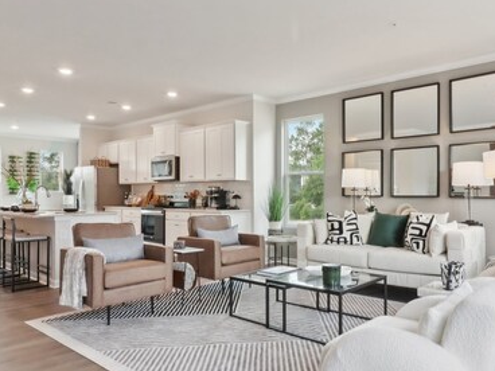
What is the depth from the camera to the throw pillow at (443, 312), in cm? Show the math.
Edge pixels: (466, 281), (428, 339)
Actual size across the line of sight ≈ 27.1 cm
Size in the image = √((466 - 428)² + (339 - 281)²) = 69 px
Focal length ≈ 420 px
Distance = focal length · actual size / size in the image = 420 · 27.1 / 69 = 165.0 cm
